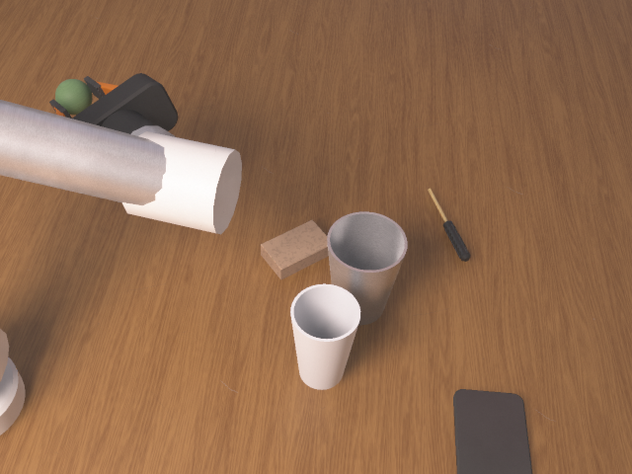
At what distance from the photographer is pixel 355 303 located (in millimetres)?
732

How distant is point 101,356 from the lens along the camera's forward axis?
808 mm

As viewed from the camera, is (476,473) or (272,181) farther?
(272,181)

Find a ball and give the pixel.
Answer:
(73, 96)

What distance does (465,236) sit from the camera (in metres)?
0.943

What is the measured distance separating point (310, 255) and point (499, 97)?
447 millimetres

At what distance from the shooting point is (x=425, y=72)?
46.03 inches

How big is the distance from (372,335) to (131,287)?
0.288 m

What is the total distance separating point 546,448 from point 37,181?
0.553m

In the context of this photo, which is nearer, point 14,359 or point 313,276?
point 14,359

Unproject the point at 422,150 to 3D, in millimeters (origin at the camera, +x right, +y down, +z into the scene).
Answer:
(150, -122, 1048)

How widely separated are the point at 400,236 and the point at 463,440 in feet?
0.722

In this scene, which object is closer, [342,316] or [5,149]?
[5,149]

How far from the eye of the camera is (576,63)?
1199mm

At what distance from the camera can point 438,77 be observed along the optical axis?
3.812 ft

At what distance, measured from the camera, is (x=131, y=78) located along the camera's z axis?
0.756m

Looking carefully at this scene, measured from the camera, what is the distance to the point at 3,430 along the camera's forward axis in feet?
2.424

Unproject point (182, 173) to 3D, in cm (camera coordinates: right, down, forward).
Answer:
(-11.3, -5.4, 62.7)
